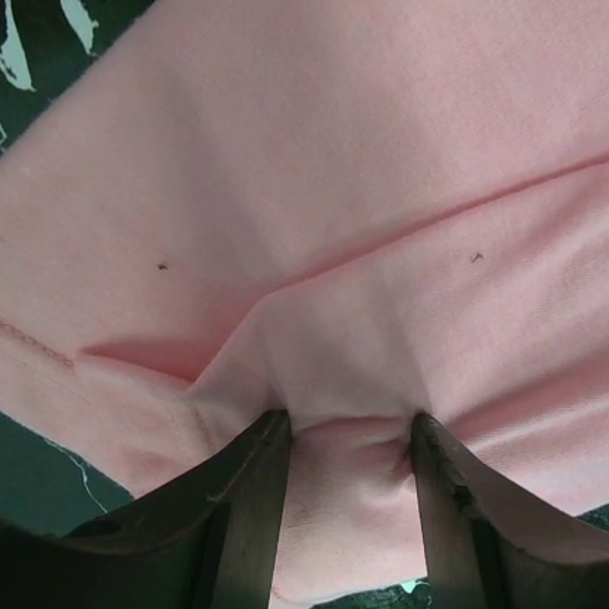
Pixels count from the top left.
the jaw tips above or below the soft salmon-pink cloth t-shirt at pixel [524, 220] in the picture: below
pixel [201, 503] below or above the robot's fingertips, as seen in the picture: below
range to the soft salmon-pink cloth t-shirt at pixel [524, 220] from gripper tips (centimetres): 6.8
